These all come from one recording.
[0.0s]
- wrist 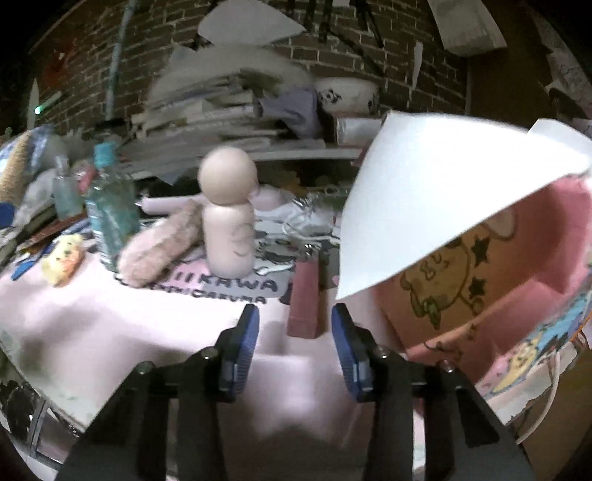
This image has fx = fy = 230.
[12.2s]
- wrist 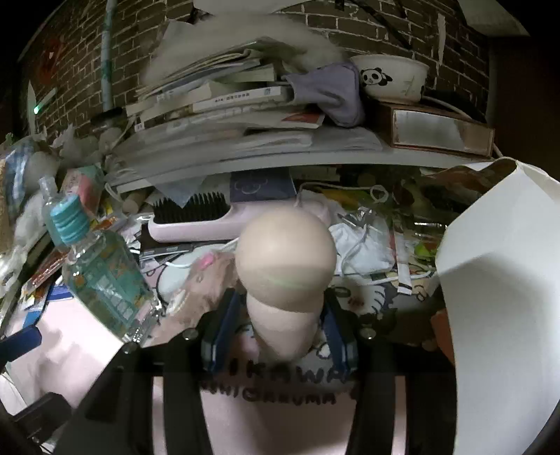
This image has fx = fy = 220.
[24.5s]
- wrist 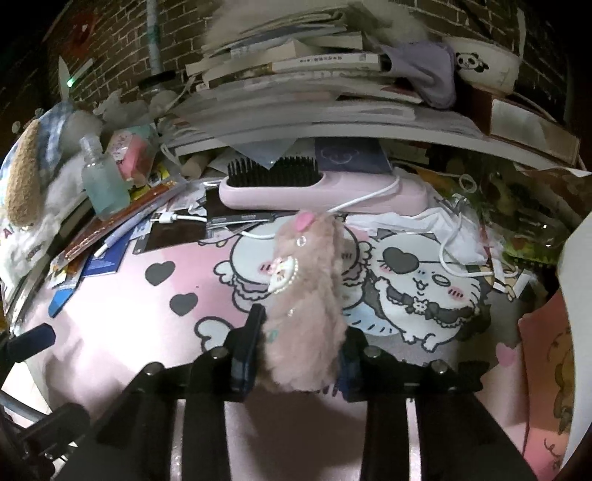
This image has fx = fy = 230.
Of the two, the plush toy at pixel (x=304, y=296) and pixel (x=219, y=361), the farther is the plush toy at pixel (x=304, y=296).
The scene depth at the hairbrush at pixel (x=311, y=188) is 184 mm.
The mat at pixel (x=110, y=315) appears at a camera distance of 131 mm.
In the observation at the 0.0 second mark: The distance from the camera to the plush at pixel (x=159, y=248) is 144 mm.
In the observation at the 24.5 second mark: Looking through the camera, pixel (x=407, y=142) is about 239 mm away.
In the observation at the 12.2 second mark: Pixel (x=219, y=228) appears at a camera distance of 202 mm.
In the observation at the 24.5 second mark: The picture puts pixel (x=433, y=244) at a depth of 171 mm.
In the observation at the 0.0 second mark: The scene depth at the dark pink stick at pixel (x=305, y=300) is 140 mm.
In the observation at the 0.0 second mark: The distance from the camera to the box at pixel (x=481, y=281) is 76 mm.
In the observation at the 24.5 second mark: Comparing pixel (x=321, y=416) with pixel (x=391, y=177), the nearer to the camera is pixel (x=321, y=416).
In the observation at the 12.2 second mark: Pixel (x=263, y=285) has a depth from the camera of 74 mm.
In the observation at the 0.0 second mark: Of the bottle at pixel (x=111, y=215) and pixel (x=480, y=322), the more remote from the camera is the bottle at pixel (x=111, y=215).
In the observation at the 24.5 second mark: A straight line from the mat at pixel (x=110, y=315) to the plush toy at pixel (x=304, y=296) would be 158 mm long.
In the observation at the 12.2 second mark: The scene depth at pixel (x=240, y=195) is 235 mm.
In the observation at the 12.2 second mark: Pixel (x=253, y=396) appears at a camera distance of 105 mm.
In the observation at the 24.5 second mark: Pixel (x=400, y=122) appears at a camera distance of 162 mm.
